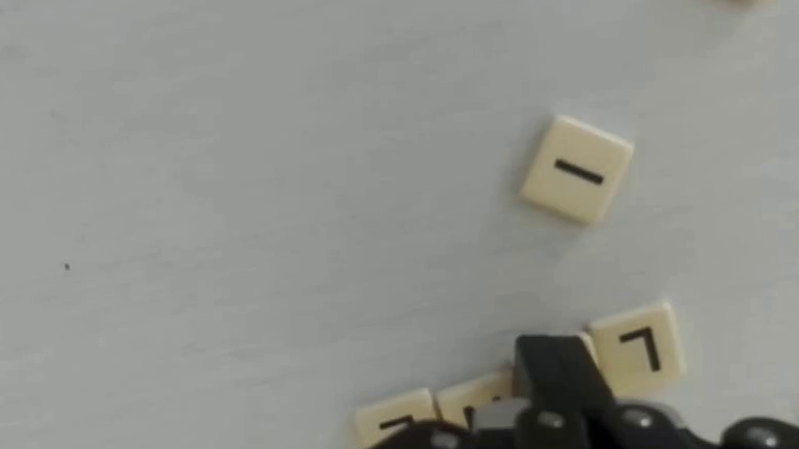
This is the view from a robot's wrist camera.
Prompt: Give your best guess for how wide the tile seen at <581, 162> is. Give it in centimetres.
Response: 1.9 cm.

